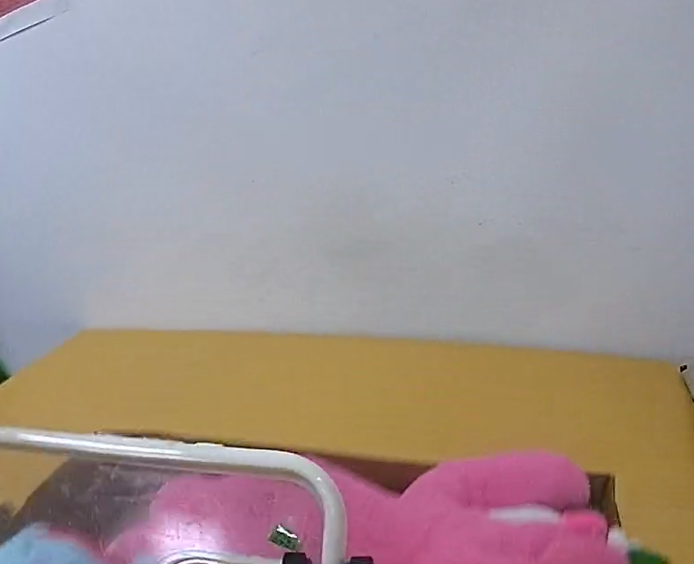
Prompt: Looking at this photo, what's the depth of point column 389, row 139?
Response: Roughly 835 mm from the viewpoint.

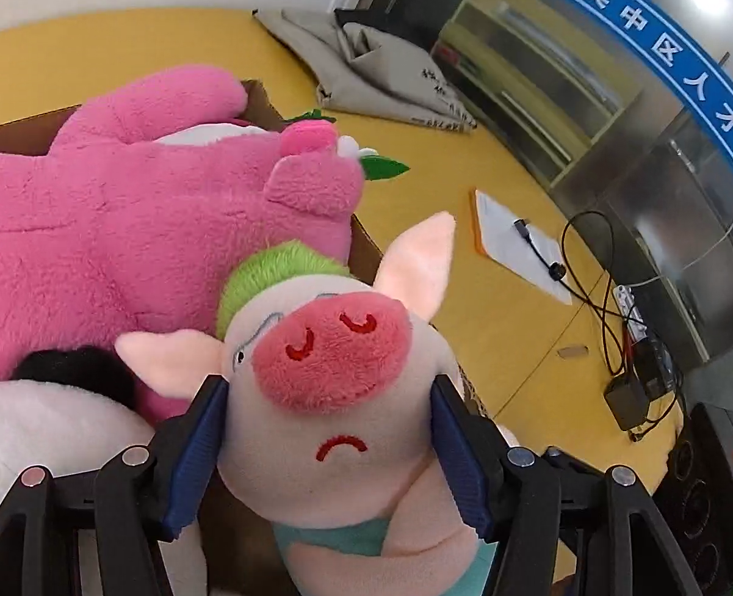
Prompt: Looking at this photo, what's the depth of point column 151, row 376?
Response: Roughly 116 mm from the viewpoint.

